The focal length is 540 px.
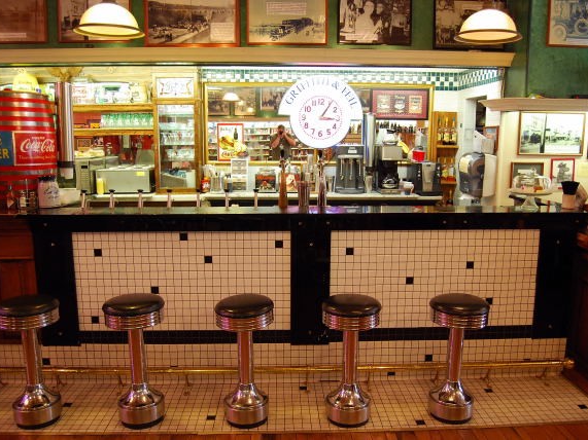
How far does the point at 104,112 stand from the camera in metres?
8.24

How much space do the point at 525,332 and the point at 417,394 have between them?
1.04 m

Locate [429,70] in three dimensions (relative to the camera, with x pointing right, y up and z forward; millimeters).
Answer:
(2050, 2259, 8170)

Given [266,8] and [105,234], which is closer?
[105,234]

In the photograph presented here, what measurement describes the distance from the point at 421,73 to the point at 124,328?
21.0ft

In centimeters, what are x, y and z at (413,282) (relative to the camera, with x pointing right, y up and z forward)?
(91, -47, 413)

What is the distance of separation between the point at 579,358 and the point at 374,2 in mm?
4387

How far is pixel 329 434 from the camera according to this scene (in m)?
3.47

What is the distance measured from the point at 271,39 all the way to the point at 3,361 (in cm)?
434

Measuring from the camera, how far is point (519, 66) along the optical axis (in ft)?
20.7

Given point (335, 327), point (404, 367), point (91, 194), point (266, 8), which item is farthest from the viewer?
point (91, 194)

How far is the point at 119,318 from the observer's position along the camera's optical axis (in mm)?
3341

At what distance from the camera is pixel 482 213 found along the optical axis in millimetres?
4051

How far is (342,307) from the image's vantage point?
3.35 m

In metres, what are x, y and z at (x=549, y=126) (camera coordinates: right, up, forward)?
(2.99, 1.09, 6.33)

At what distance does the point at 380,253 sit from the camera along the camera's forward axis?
4069 mm

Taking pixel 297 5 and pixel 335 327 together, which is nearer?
pixel 335 327

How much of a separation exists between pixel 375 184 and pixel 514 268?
379cm

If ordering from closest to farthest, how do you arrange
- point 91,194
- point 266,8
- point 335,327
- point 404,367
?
point 335,327 → point 404,367 → point 266,8 → point 91,194

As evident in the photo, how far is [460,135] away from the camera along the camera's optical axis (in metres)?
8.45

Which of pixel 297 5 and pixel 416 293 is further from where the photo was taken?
pixel 297 5

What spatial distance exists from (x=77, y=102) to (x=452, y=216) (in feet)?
20.2

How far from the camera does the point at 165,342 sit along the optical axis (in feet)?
13.6
